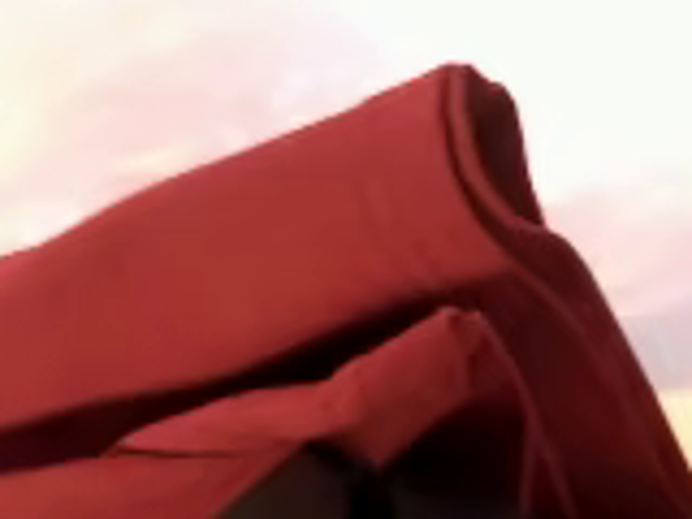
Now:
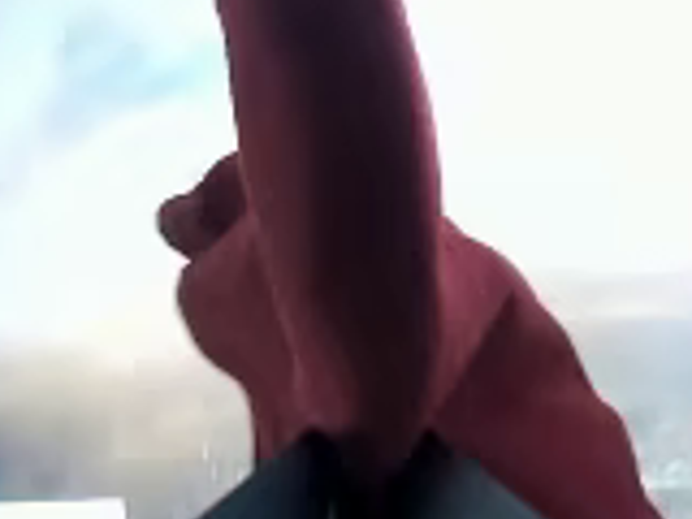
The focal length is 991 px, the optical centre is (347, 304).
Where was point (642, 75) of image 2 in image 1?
out of view
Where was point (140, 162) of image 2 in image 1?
out of view
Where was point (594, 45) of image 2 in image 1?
out of view
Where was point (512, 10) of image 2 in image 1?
out of view
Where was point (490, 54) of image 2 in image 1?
out of view
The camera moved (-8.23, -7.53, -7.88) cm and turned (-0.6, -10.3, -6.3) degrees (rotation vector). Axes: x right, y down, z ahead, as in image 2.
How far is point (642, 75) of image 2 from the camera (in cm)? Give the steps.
In image 1: out of view, so can't triangulate
Estimated depth ≈ 31.9 cm
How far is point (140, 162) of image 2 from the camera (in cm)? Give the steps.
In image 1: out of view, so can't triangulate
Estimated depth ≈ 48.2 cm
